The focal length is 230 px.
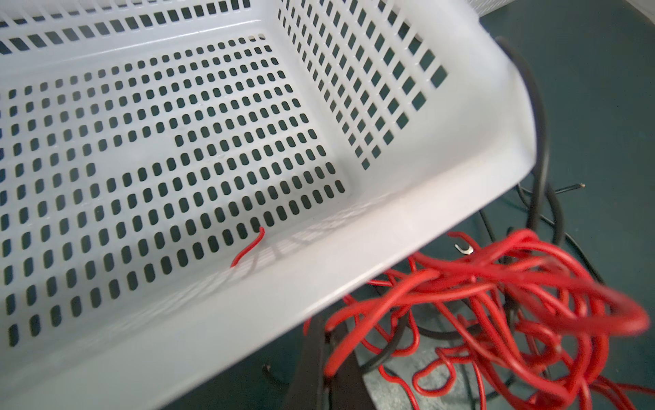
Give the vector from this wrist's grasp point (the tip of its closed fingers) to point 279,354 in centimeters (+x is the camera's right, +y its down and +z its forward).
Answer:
(-2.5, 3.6, 4.3)

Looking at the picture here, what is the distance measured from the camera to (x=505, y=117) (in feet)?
0.287

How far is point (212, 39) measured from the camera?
205 mm

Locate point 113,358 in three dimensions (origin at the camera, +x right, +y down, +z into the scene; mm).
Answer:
(-41, 30, 45)

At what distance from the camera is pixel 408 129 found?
0.426ft

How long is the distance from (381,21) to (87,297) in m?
0.220

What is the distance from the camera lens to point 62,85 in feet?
0.563

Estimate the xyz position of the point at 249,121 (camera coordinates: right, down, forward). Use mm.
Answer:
(-59, -57, 185)

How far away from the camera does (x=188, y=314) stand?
0.050 m

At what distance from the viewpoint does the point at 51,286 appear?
5.15 inches

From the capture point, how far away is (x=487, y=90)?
0.093 m

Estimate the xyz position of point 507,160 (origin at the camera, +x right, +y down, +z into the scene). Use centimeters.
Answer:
(6.3, -1.2, 7.9)

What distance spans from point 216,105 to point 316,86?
0.269ft

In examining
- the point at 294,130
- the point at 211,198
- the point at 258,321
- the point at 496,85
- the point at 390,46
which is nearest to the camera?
the point at 258,321

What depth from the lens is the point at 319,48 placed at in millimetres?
176

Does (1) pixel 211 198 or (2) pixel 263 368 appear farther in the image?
(1) pixel 211 198

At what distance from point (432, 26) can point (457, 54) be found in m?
0.019

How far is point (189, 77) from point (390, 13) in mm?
162

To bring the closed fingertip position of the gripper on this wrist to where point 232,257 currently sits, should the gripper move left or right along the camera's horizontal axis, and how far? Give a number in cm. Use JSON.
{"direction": "left", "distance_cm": 5.7}

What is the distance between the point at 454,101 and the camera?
0.105m

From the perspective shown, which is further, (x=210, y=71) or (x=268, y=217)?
(x=210, y=71)

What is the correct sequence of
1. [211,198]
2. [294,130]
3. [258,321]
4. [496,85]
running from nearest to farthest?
[258,321] < [496,85] < [211,198] < [294,130]

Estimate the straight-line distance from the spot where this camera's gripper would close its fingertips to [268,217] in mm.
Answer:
86

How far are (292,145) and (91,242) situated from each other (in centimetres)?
14.2

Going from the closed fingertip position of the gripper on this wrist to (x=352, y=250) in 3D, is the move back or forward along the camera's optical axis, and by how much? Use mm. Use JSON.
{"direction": "back", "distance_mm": 35}

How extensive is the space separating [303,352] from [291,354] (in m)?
0.072

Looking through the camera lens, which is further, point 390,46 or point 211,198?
point 211,198
